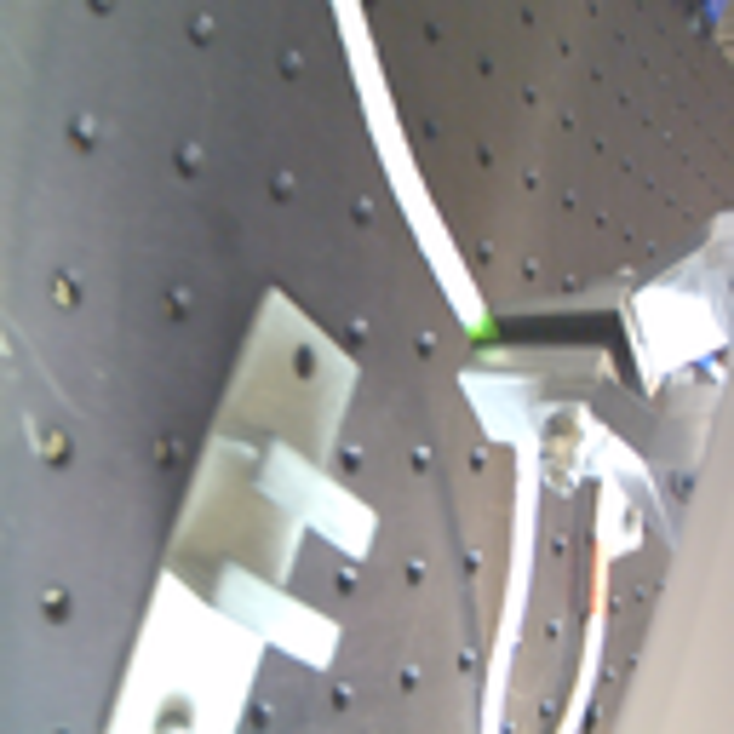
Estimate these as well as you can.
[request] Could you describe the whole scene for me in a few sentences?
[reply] A dark board covered in a regular grid of holes fills most of the view. A pale flat piece with two prongs sits toward the lower left, while a shiny assembly with white cables running from it is on the right. The image is rather blurry, with bright highlights on the pale parts.
[request] Say the depth of the spot at pixel (232,151).
[reply] about 14.1 centimeters
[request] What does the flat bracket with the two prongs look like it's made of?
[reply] Metal, by the look of it
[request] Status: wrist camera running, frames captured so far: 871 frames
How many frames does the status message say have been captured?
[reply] The status message says 871 frames have been captured.
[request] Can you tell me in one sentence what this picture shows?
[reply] It shows a dark surface dotted with rows of holes, with a pale bracket that has two prongs and a small metallic assembly with white cables.
[request] Does the fixture at (272,490) sit beyond the 18 centimeters mark from the camera? Reply YES or NO.
[reply] NO
